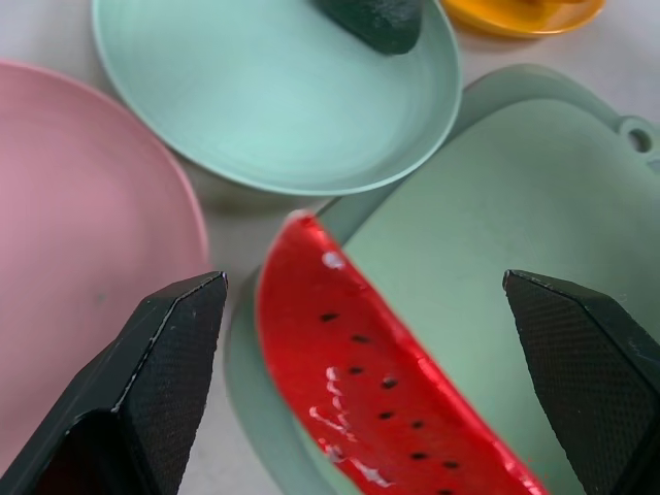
Prompt: camera to the spot at pixel (393, 218) distance pls
Response: approx. 0.220 m

Prompt: What depth does the camera see the spot at pixel (37, 131) at?
Response: approx. 0.181 m

Prompt: Which has the larger depth value, the spot at pixel (373, 28) or the spot at pixel (633, 35)?
Response: the spot at pixel (633, 35)

Prompt: Estimate the distance between the camera and the spot at pixel (249, 464).
Response: approx. 0.175 m

